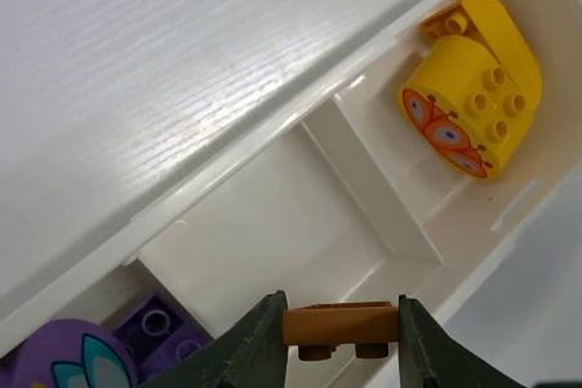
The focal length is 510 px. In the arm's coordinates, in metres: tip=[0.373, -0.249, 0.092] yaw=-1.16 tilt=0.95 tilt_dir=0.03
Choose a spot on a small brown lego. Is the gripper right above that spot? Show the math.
Small brown lego: at (342, 319)
Where the gripper would land: (343, 308)
Gap right in the image ≈ -0.006 m
Gap up in the image ≈ -0.001 m
Image right, in the arm's axes = (cos(yaw), sin(yaw)) = (cos(-1.16), sin(-1.16)) = (0.399, -0.917)
Image up, in the arm's axes = (-sin(yaw), cos(yaw)) = (0.917, 0.399)
Move = gap right × image right + gap up × image up = -0.006 × (0.399, -0.917) + (-0.001) × (0.917, 0.399) = (-0.003, 0.005) m
Goal = tip + move = (0.373, -0.249) + (-0.003, 0.005) = (0.370, -0.244) m
Length of the move = √((-0.003)² + 0.005²) = 0.006 m
Lined up (within 0.02 m)? 0.006 < 0.02, so yes
